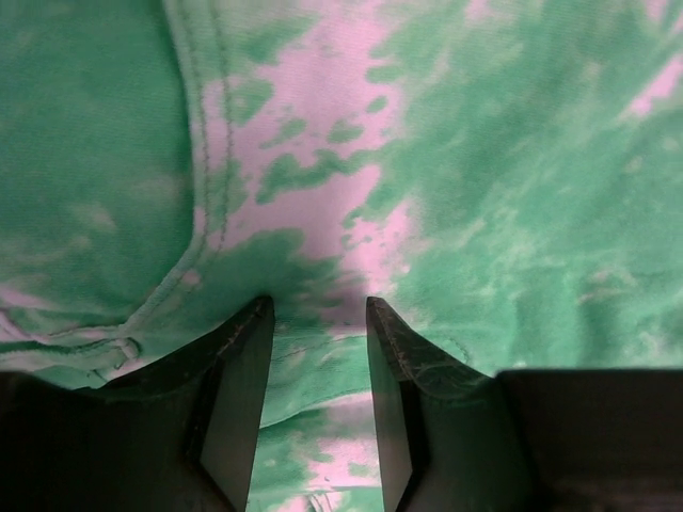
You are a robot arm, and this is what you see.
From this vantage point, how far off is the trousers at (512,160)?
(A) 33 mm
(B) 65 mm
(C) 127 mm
(C)
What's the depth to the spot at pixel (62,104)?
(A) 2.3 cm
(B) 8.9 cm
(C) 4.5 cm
(B)
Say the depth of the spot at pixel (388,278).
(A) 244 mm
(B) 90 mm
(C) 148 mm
(C)
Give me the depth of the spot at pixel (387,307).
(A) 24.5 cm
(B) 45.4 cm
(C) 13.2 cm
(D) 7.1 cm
(C)
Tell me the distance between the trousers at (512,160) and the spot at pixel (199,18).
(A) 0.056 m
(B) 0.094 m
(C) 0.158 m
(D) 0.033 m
(B)
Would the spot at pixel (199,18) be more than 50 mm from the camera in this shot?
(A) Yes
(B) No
(A)
